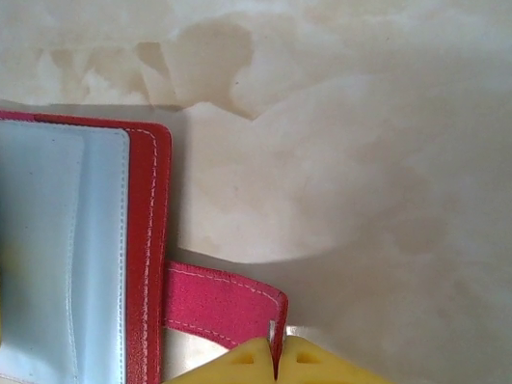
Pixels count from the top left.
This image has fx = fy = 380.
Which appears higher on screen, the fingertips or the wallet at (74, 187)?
the wallet at (74, 187)

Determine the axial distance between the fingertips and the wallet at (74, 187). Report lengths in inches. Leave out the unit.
2

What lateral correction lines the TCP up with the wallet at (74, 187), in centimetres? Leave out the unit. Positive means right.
-7

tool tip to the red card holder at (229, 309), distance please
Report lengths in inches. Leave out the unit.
1

